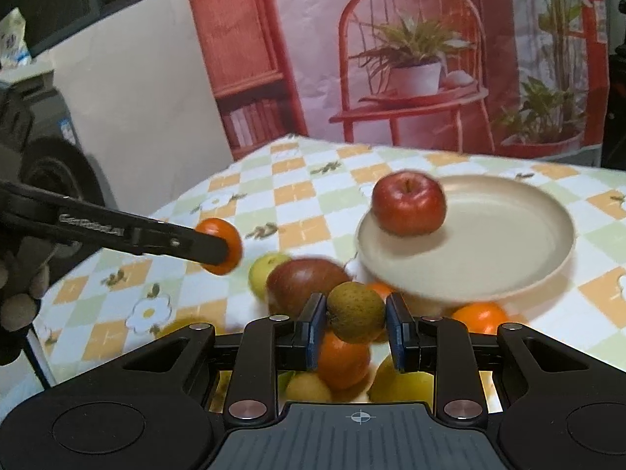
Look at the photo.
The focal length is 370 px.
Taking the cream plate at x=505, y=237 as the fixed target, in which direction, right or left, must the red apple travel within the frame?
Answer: Right
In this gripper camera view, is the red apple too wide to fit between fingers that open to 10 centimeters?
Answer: No
